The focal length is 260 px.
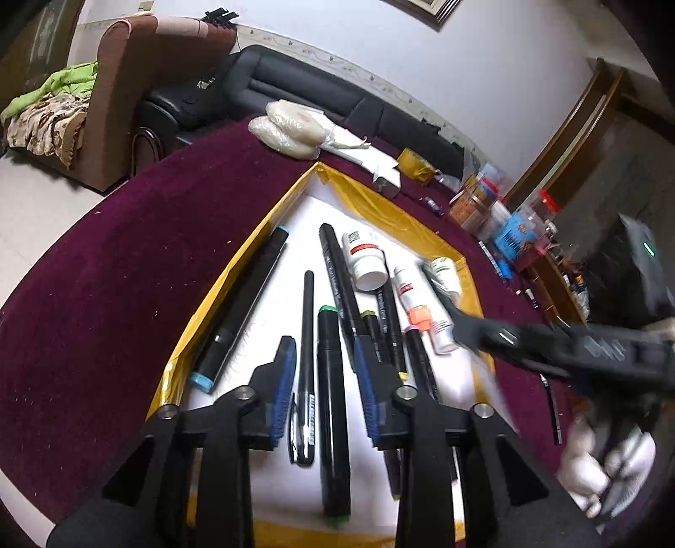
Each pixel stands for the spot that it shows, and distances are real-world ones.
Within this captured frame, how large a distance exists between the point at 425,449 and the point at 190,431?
6.9cm

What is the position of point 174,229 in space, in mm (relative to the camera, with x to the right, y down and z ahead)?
(-115, -36, 173)

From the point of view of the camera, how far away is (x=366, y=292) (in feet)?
0.767

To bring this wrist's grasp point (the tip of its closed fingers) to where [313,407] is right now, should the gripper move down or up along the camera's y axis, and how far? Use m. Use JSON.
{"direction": "down", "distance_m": 0.039}

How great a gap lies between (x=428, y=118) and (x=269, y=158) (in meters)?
1.647

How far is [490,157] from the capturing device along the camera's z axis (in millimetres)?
1517

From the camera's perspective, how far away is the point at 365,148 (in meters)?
0.569

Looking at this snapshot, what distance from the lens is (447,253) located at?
1.030 feet

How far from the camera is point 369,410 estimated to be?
0.075m

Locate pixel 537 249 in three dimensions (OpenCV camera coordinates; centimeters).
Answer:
(59.6, -7.8, 54.5)

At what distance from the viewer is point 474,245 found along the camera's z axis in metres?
0.523

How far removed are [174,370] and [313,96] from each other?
156.9 cm

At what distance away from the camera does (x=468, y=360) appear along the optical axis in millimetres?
231

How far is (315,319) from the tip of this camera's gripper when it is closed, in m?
0.056

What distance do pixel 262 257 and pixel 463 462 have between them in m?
0.169

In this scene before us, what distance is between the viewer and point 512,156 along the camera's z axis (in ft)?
4.782

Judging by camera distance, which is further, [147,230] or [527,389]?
[527,389]

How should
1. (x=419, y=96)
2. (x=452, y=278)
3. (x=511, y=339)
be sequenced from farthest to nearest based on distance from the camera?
(x=419, y=96) > (x=452, y=278) > (x=511, y=339)

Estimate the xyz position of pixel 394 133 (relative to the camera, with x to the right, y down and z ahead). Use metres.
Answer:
(0.419, -0.860, 1.353)

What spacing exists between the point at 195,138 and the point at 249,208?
102.2 cm

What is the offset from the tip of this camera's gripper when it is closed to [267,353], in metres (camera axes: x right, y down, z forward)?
(-0.035, 0.012, 0.022)

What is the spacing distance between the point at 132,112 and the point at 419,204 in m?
1.275

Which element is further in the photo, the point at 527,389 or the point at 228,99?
the point at 228,99

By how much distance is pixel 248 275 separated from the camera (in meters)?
0.167

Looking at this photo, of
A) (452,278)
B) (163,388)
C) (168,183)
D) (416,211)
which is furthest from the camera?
(416,211)

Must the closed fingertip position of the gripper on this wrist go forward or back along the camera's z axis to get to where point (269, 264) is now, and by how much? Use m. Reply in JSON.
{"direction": "forward", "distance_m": 0.053}

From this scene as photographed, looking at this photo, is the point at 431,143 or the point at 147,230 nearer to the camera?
the point at 147,230
